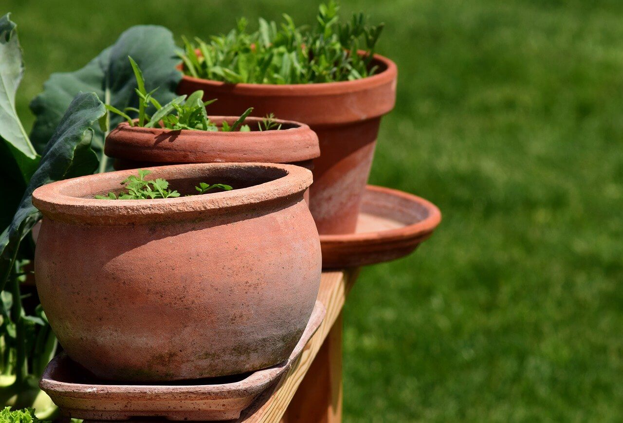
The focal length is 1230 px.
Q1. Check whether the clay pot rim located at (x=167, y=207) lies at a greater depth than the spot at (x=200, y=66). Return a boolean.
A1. false

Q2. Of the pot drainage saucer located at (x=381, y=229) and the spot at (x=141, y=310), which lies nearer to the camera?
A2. the spot at (x=141, y=310)

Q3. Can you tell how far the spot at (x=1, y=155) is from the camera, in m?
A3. 1.045 meters

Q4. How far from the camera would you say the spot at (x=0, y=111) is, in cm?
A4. 107.3 centimeters

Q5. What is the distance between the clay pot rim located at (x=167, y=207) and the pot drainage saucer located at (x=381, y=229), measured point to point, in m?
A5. 0.496 meters

